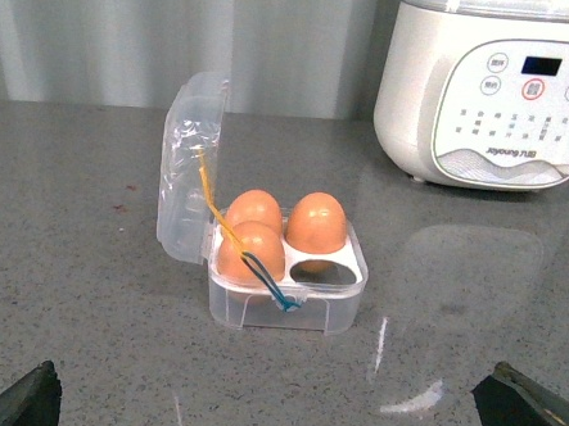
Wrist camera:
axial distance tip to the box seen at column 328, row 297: 7 inches.
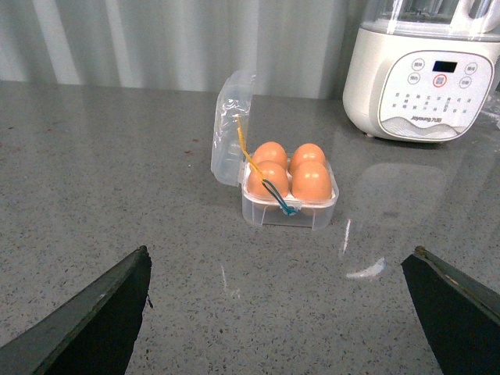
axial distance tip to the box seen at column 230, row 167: 8 inches.
